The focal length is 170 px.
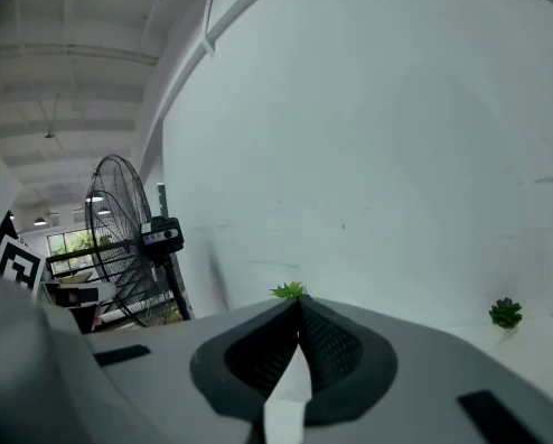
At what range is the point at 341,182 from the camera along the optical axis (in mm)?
364

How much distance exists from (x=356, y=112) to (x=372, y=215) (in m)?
0.236

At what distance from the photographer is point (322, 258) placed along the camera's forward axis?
435 mm

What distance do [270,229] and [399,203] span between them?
382 millimetres

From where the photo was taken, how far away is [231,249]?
743mm

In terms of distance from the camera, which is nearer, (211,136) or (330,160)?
(330,160)

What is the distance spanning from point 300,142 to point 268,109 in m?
0.183

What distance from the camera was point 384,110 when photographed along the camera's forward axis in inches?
10.49

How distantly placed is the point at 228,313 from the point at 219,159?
2.599 feet

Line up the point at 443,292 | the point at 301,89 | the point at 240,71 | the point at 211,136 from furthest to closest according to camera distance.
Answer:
the point at 211,136
the point at 240,71
the point at 301,89
the point at 443,292

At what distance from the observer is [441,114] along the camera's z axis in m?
0.193

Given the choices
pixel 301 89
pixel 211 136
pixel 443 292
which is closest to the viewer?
pixel 443 292

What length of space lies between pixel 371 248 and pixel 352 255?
51 millimetres

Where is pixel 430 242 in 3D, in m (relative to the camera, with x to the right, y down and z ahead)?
(0.299, 0.046, 0.253)

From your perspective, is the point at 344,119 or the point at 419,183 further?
the point at 344,119

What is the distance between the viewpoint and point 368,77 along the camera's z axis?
0.269 meters

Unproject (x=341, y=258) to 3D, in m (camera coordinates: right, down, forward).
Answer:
(0.160, 0.092, 0.396)

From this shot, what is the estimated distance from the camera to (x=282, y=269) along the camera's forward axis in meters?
0.545

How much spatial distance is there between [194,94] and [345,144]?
102.4cm

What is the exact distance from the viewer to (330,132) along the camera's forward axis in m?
0.360

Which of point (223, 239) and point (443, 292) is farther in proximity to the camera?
point (223, 239)

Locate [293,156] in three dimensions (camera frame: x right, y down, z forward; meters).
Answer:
(0.045, -0.180, 0.444)

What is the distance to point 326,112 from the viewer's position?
0.356 meters
